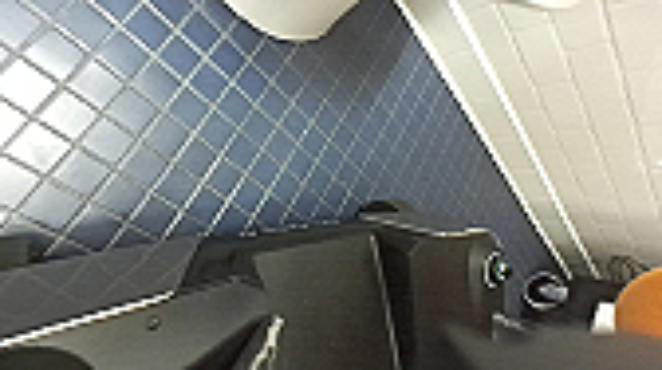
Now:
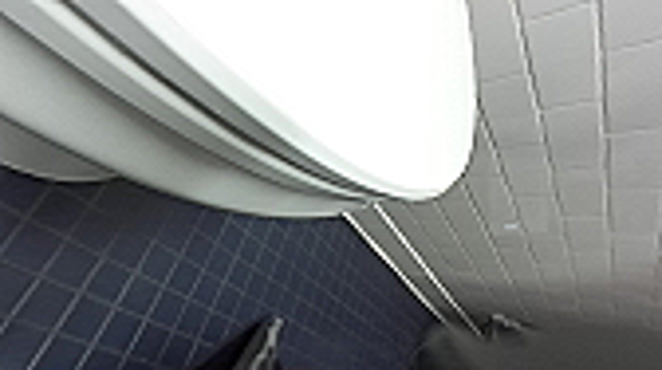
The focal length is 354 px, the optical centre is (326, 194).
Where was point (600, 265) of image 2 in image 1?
out of view
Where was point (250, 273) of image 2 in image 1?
[389, 155]
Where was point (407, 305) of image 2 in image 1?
[524, 235]
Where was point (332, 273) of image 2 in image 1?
[457, 179]
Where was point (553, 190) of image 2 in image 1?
out of view
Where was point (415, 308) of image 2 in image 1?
[531, 242]
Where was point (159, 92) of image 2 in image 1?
out of view
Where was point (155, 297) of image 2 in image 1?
[321, 150]
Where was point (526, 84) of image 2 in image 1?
out of view
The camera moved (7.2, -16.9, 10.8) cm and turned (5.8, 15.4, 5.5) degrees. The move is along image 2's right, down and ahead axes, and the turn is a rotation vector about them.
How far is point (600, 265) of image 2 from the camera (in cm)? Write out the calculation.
Match in image 1: out of view, so can't triangulate
Depth by eye ≈ 78.7 cm
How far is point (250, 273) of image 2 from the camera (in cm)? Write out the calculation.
Match in image 1: (389, 155)
Lens distortion: small
With the camera's turn undone = (389, 155) rotated by (-5.8, -15.4, -5.5) degrees = (291, 190)
Parallax in y = 190 - 273 = -83 px
Pixels from centre = 190 - 194 = -4 px
Depth = (focal length * move down - pixels from centre * move ahead) / parallax = (354 * (-16.9) - (-4) * 10.8) / (-83) = (-5982.6 - (-43.2)) / (-83) = -5939.4 / (-83) = 71.6 cm
